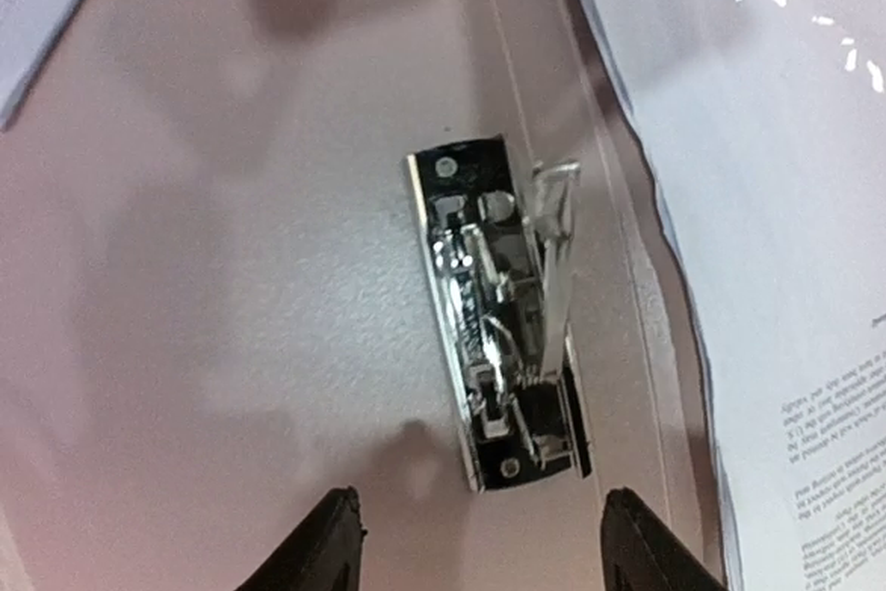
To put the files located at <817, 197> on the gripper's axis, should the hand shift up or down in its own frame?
Up.

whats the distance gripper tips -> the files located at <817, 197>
13.5 centimetres.

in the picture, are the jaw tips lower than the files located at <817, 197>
Yes.

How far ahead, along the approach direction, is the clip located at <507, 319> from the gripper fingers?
5.2 centimetres.

